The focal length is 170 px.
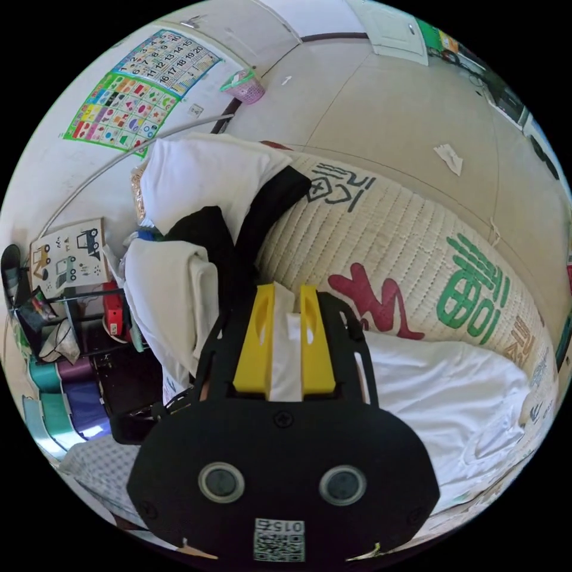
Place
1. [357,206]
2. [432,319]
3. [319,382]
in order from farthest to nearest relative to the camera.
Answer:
[357,206]
[432,319]
[319,382]

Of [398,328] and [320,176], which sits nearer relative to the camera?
[398,328]

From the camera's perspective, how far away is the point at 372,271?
0.131 metres

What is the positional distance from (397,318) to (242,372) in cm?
12.6

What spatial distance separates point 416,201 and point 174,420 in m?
0.204

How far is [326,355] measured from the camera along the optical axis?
0.231 feet

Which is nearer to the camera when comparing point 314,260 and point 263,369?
point 263,369

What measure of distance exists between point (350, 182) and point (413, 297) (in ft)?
0.386

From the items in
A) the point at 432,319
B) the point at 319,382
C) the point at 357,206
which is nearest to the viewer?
the point at 319,382

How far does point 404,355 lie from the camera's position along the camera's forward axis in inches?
4.56

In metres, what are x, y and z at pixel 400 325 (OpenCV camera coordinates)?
(0.096, 0.029, 0.121)

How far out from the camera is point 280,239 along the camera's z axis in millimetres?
171

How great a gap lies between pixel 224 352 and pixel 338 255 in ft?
0.397

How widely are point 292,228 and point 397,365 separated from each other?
164 millimetres

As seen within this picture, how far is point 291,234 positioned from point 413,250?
0.378ft

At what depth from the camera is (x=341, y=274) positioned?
0.144 meters

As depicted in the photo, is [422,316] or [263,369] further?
[422,316]

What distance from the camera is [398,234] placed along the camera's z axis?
0.117m

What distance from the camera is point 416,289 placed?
11.3 cm

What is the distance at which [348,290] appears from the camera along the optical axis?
142mm

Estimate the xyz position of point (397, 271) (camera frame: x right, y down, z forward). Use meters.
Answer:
(0.091, -0.015, 0.120)

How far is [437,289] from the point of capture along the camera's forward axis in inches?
4.06

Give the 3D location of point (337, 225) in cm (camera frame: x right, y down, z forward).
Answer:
(4.6, -5.9, 14.2)
